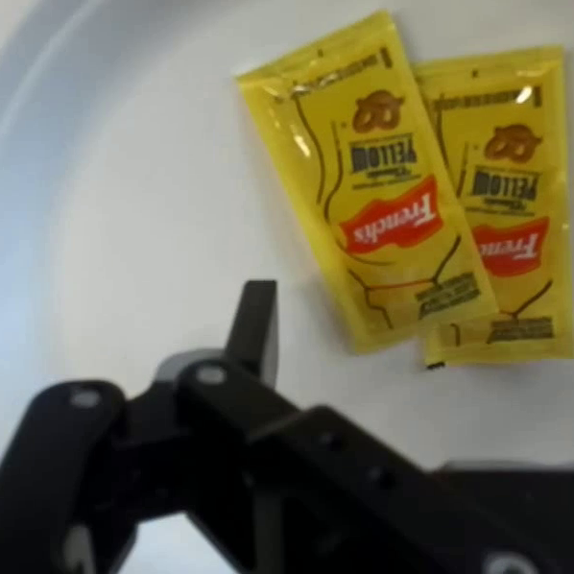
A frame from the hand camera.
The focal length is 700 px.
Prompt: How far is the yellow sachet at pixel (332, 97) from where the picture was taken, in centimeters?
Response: It's 15.7 centimeters away.

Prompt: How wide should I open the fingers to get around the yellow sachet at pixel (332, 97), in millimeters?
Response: About 36 millimeters across.

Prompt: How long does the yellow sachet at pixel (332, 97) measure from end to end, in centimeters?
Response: Somewhere around 7.4 centimeters.

